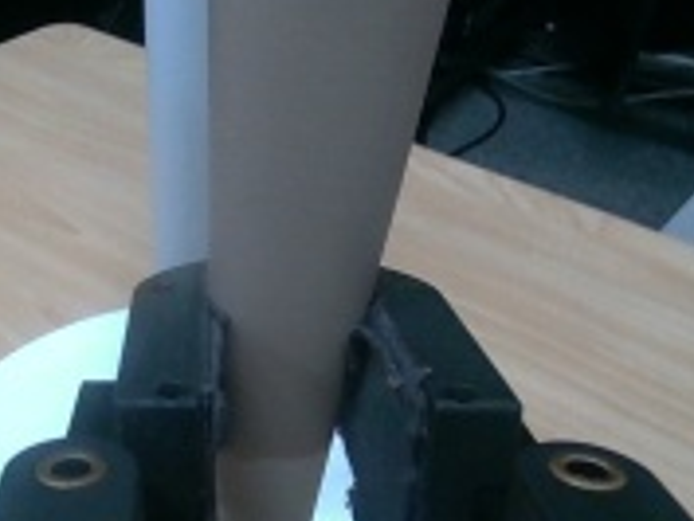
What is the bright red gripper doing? The gripper is black, not bright red, and its jaws are around a long brownish object.
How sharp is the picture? The picture is rather soft and blurry, with little fine detail.
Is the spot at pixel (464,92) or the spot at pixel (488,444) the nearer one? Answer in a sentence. The closer one is the spot at pixel (488,444).
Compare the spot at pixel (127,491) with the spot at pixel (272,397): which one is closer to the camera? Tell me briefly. The spot at pixel (127,491), I think.
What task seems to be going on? Gripping a long object
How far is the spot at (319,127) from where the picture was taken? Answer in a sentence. It's about 74 millimetres away.
